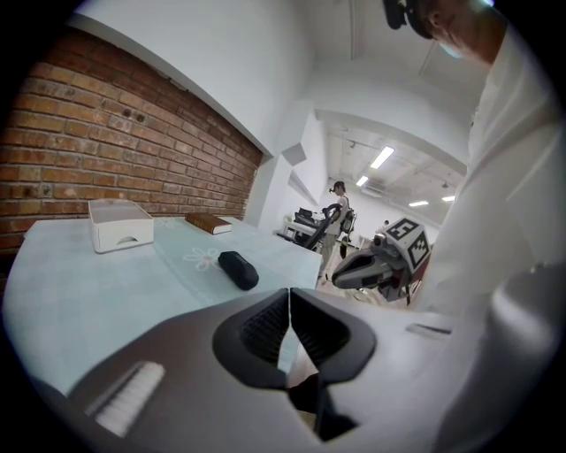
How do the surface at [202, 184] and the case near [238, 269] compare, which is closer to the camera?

The case near [238, 269].

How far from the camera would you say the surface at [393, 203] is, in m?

4.237 m.

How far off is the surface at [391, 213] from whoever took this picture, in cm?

428.5 cm.

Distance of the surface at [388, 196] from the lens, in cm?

427.6 cm.

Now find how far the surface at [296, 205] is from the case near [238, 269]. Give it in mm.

2805 mm.

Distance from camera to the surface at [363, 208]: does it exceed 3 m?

Yes.

